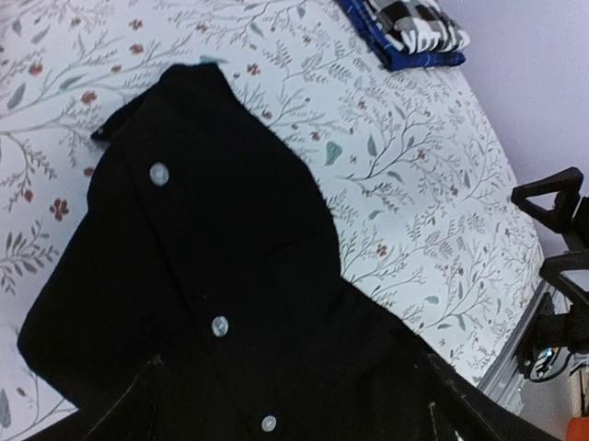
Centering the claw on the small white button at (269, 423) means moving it 1.6cm left and 11.5cm down.
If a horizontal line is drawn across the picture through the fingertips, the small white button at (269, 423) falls below it.
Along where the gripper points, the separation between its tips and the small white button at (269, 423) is 3.9cm.
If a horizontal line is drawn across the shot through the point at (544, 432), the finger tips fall above it.
